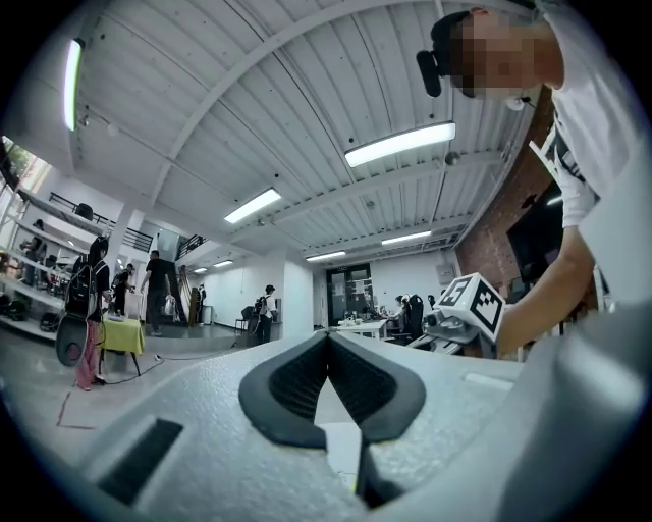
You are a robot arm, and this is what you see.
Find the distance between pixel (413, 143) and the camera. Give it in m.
Around 1.278 m.
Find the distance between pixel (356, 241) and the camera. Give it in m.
Around 4.351 m.
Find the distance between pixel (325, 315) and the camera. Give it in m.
Around 4.752 m.
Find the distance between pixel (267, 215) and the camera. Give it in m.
Around 3.088 m.
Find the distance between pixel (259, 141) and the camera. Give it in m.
Around 1.573 m.
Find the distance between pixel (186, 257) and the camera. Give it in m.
Around 5.116 m.
